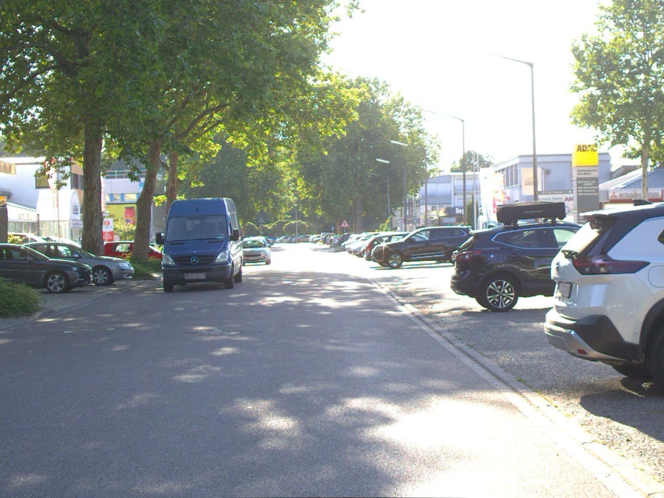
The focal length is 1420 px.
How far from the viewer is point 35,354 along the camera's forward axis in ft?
58.0

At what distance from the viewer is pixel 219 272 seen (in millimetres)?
39589

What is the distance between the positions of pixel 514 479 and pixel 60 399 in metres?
5.11

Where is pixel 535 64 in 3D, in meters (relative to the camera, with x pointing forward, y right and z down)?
(58.81, 8.40, -7.60)

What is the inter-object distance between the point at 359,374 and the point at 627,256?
3515 millimetres

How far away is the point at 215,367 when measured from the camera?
15.1m

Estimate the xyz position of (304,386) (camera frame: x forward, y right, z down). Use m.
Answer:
(13.12, -0.25, 1.26)

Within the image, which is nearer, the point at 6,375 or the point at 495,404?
the point at 495,404

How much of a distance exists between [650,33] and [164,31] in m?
45.5

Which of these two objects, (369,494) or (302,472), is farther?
(302,472)

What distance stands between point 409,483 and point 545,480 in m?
0.81

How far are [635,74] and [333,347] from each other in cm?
5554

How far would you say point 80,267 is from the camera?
133 feet

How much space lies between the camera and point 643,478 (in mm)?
8202

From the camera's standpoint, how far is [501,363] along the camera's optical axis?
15.6 metres

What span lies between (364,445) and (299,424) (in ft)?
3.70

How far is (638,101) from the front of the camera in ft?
232

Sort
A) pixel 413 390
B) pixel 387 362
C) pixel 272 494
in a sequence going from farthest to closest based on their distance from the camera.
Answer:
1. pixel 387 362
2. pixel 413 390
3. pixel 272 494

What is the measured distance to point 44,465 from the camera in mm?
8480

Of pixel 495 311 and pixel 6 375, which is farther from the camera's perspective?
pixel 495 311

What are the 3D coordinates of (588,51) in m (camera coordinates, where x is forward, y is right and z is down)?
(71.83, 12.97, -9.90)

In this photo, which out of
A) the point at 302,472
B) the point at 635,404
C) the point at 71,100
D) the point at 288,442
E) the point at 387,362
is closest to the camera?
the point at 302,472

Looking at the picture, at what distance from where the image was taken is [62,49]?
50.3 meters
